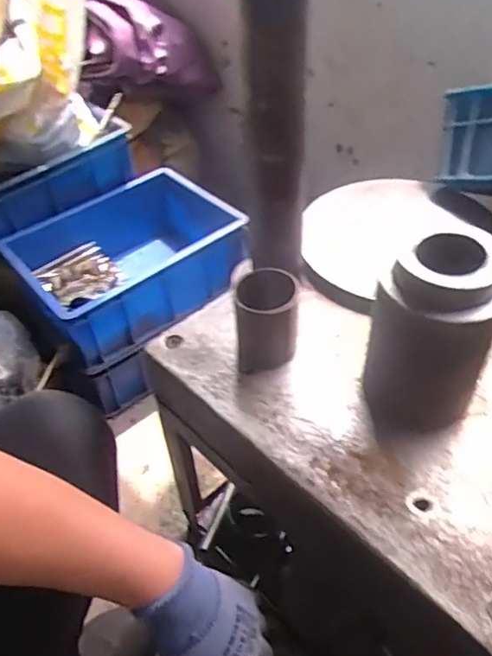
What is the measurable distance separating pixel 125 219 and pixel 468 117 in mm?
722

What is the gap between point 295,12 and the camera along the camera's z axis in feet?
1.626

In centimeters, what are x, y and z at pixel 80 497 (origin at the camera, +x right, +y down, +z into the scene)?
(-13.8, 14.2, 47.1)

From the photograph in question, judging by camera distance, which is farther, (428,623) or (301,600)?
(301,600)

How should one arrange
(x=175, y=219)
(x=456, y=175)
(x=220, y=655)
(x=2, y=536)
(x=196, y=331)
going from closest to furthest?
(x=2, y=536) < (x=220, y=655) < (x=196, y=331) < (x=456, y=175) < (x=175, y=219)

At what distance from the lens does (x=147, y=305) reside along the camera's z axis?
1.041 m

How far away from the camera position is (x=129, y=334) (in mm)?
1041

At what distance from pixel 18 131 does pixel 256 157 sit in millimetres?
667

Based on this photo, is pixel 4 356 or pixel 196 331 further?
pixel 4 356

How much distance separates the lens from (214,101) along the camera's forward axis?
1432mm

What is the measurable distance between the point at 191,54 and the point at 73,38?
13.49 inches

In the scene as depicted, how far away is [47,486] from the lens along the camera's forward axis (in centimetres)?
45.9

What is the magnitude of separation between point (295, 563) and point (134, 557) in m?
0.492

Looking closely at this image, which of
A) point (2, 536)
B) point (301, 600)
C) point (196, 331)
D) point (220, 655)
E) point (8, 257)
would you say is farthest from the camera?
point (8, 257)

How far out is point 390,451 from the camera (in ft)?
1.769

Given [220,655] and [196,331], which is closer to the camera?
[220,655]

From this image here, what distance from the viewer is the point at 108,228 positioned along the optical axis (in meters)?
1.220

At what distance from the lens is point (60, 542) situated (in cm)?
44.3

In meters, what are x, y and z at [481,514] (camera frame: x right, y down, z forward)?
(0.207, 0.165, 0.493)

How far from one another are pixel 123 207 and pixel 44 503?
33.94 inches

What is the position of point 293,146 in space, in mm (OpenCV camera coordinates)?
(48, -182, 581)

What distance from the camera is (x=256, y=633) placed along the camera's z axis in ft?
1.682

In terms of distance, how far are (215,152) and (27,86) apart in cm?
65.4
